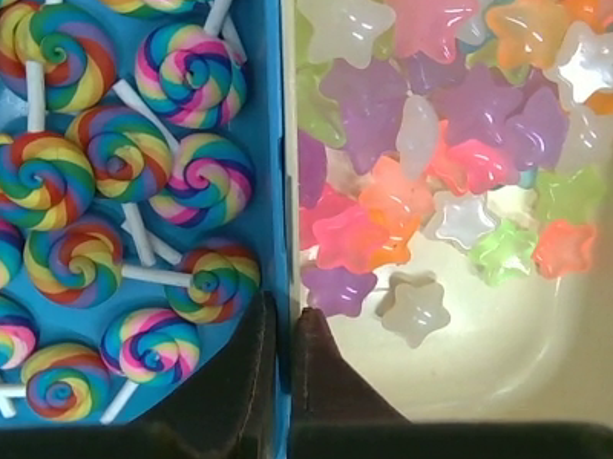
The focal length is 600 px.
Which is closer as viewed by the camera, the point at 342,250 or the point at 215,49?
the point at 215,49

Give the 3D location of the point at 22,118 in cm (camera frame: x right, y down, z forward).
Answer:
(-6.7, -2.6, 14.4)

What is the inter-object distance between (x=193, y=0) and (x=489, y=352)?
0.446 ft

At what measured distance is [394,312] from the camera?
18.1 centimetres

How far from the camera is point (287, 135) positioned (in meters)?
0.118

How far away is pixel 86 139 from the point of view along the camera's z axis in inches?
5.75

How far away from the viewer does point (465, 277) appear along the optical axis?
18.1cm

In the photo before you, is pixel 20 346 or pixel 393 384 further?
pixel 393 384

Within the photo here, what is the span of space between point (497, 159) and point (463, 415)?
8.5cm

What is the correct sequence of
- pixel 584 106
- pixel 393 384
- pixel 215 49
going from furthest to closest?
1. pixel 393 384
2. pixel 584 106
3. pixel 215 49

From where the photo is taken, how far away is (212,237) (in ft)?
0.524

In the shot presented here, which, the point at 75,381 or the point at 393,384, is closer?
the point at 75,381

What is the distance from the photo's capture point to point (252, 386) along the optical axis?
9.3 centimetres

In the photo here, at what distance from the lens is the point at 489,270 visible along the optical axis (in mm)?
181

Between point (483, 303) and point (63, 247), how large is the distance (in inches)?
4.82

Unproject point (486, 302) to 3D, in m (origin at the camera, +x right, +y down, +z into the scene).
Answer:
(0.056, 0.023, 0.185)

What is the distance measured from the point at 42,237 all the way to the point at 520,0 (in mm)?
134

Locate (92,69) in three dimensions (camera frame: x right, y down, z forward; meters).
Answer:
(-0.049, -0.037, 0.141)

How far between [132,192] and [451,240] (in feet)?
0.294

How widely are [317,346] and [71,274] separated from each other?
75 millimetres

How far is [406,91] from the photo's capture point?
15.4cm

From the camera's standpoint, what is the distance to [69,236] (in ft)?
0.501

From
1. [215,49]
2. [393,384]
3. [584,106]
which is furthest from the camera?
[393,384]
